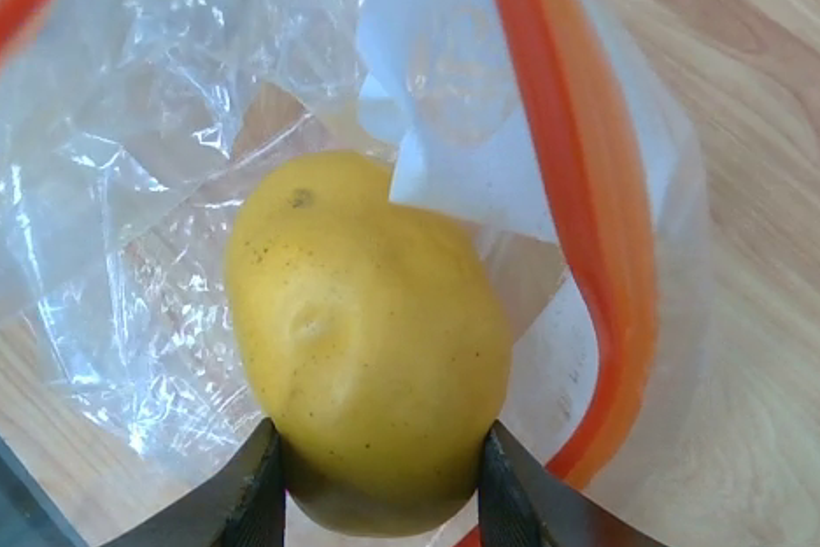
### For my lab report, what is the width of the small yellow fruit @ (367, 340)? Report lengths in centimetres.
5.1 cm.

### In the real world, how long is the small yellow fruit @ (367, 340)? Report lengths in centimetres.
7.9 cm.

### How far does the camera sit from the small yellow fruit @ (367, 340)? Report lengths in centimetres.
12.0 cm.

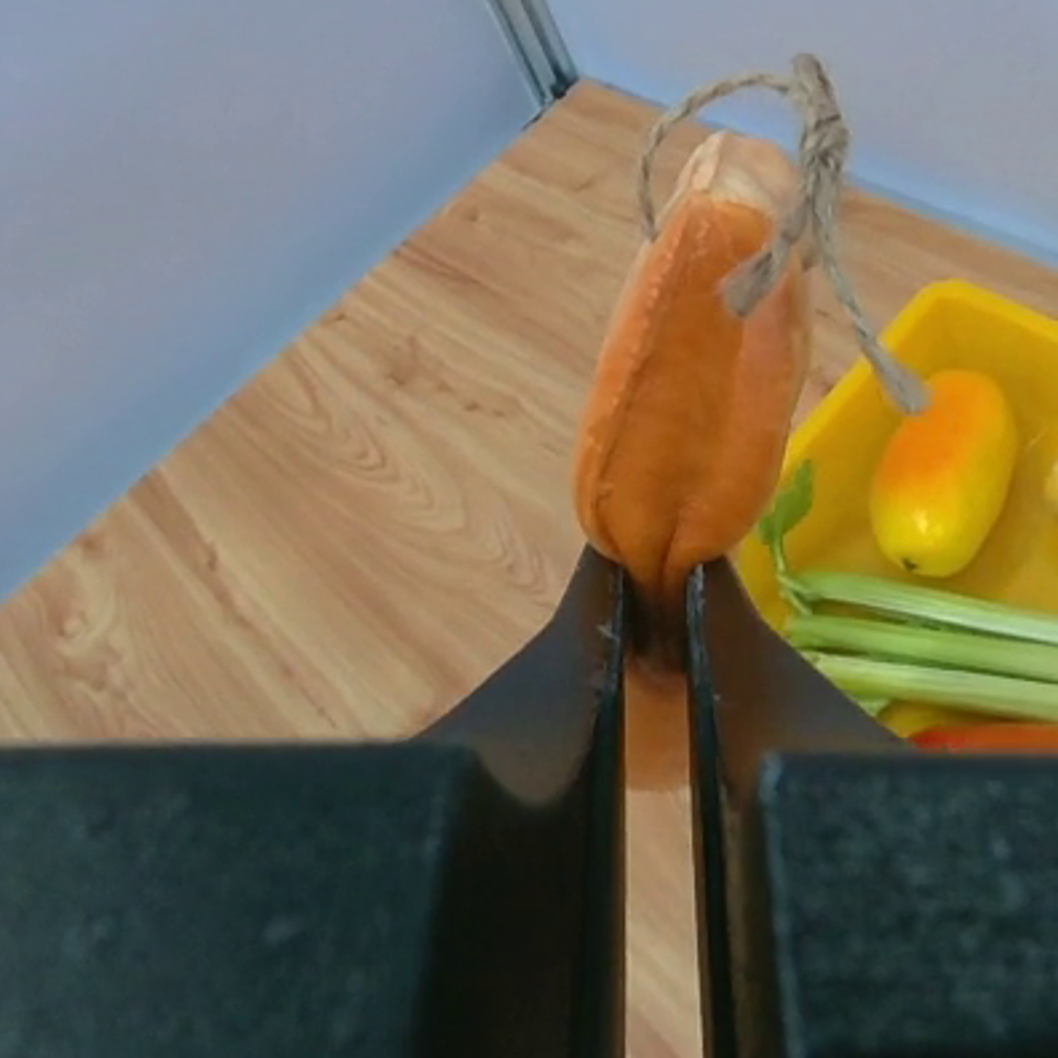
### For my lab report, what is the width of the meat slice @ (685, 399)? Report lengths in centimetres.
2.1 cm.

### In the real world, how long is the meat slice @ (685, 399)? Report lengths in centimetres.
5.3 cm.

### How far does the camera sit from the meat slice @ (685, 399)? Report lengths in centimetres.
11.0 cm.

